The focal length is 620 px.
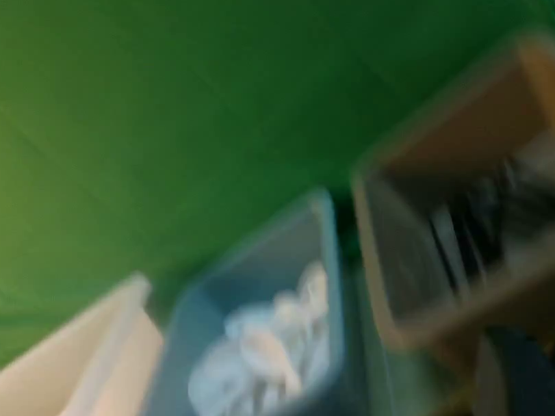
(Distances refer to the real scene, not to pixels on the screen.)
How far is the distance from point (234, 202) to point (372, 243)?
211 mm

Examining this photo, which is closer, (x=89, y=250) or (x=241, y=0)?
(x=241, y=0)

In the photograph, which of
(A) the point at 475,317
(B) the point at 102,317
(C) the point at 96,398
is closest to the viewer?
(A) the point at 475,317

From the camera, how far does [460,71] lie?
25.77 inches

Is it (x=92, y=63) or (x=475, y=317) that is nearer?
(x=475, y=317)

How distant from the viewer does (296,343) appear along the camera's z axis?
25.15 inches

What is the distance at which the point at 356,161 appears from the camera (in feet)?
2.291

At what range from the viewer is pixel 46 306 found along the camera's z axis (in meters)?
0.781

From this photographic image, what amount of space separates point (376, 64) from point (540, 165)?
8.12 inches

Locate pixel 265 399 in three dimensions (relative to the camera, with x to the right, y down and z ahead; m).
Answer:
(-0.011, 0.180, 0.584)

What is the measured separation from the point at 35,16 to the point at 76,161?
6.12 inches

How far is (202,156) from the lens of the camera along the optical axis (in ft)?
2.287

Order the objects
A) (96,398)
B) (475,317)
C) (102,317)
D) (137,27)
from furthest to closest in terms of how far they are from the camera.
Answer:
(102,317), (137,27), (96,398), (475,317)

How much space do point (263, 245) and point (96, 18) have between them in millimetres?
296

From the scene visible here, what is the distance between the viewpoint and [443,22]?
634mm

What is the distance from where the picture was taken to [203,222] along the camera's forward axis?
73.1 centimetres

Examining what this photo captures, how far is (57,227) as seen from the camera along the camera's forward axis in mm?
735

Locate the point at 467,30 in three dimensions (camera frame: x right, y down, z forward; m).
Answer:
(0.197, -0.184, 0.637)

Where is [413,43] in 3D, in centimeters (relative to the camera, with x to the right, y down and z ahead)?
(14.2, -17.2, 64.3)

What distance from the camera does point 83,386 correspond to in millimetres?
574

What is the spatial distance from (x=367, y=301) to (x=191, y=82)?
31.2 cm

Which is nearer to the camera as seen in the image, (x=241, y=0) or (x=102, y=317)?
(x=241, y=0)

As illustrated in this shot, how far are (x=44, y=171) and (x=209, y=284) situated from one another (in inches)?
8.84
